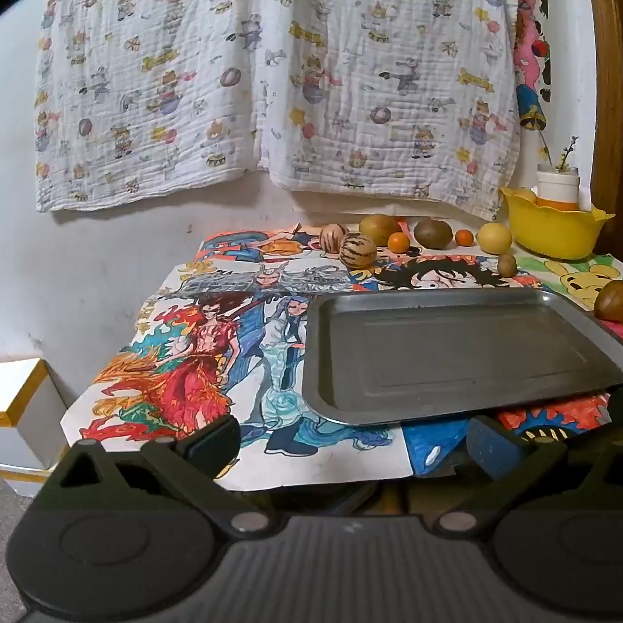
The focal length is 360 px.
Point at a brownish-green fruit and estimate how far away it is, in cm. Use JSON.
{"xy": [434, 234], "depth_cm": 55.9}
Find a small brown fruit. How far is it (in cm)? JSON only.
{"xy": [506, 264], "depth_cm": 47.5}
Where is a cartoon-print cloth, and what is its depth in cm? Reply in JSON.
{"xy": [157, 96], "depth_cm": 45.6}
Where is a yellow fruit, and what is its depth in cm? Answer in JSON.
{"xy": [495, 238], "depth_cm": 54.5}
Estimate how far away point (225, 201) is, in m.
0.59
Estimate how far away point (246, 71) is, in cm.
45.6
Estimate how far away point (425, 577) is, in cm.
4.6
